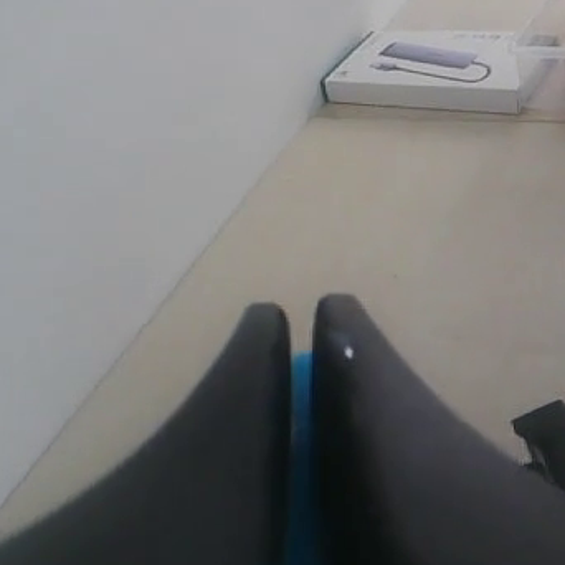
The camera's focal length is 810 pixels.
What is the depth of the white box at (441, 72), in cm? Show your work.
True size ≈ 15.9 cm
Edges: (331, 72), (517, 72)
Size in pixels = 517 - 331 = 186 px
Distance = focal length × true size / size in pixels = 810 × 15.9 / 186 = 69.2 cm
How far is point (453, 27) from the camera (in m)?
0.78
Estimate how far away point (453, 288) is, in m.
0.50
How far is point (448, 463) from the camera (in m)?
0.08
